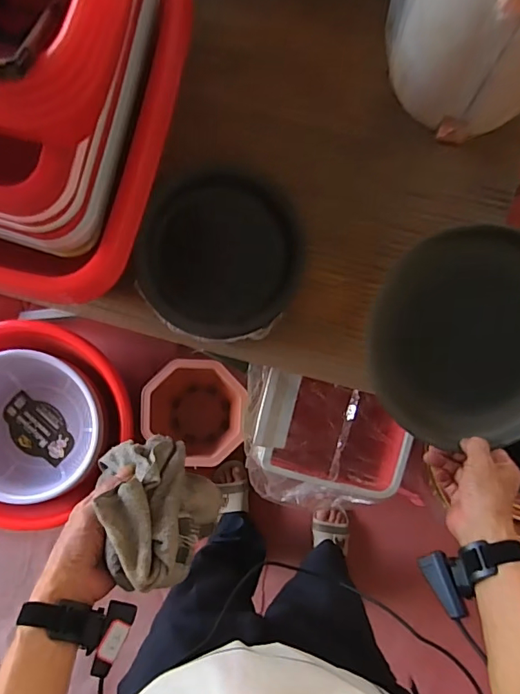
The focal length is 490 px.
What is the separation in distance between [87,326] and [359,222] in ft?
2.632

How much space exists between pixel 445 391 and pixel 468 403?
3.1cm

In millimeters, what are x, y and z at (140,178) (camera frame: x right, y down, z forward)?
(-137, -181, 597)

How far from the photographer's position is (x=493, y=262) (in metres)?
0.585

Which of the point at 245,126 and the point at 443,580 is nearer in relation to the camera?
the point at 443,580

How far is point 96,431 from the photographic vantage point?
1.130 meters

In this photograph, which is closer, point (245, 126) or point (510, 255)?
point (510, 255)

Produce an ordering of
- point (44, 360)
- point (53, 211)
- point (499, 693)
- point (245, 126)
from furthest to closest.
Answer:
point (44, 360) → point (245, 126) → point (53, 211) → point (499, 693)

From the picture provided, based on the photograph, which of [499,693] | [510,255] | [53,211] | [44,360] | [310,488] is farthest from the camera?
[44,360]

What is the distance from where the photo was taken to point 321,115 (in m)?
0.740

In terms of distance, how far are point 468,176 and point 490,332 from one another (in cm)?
23.9

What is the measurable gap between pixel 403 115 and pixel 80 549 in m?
0.688

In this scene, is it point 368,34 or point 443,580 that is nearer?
point 443,580

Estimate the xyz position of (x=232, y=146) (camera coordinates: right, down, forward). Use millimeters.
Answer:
(-39, -263, 737)

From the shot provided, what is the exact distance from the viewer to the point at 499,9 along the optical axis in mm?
508

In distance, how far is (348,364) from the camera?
0.684 metres

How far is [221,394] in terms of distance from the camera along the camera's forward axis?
1298 millimetres

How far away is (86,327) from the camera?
1.261 m

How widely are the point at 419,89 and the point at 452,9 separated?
11.3 cm

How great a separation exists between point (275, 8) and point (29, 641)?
841 millimetres

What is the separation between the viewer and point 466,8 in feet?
1.770

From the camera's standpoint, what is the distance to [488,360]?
0.598m

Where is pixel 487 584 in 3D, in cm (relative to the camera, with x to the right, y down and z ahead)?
(21.7, 22.8, 43.4)
